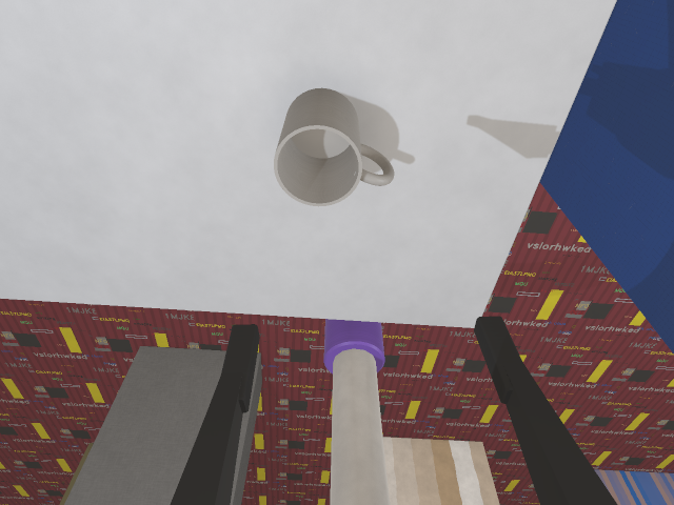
The 3D distance between the mug at (322, 153) and point (225, 206) comes to 13.0 centimetres.
The estimated distance from point (384, 215) to point (243, 173) is 16.4 centimetres.
Point (216, 254) is farther from the camera than the mug at (322, 153) by 8.7 centimetres.
Seen from the camera, point (398, 84) lies at a depth of 39.1 centimetres.
In terms of distance to the camera, between point (140, 260) and point (243, 173) the larger belongs to point (140, 260).
Relative to the camera, point (384, 215) sits at a depth of 47.9 centimetres.
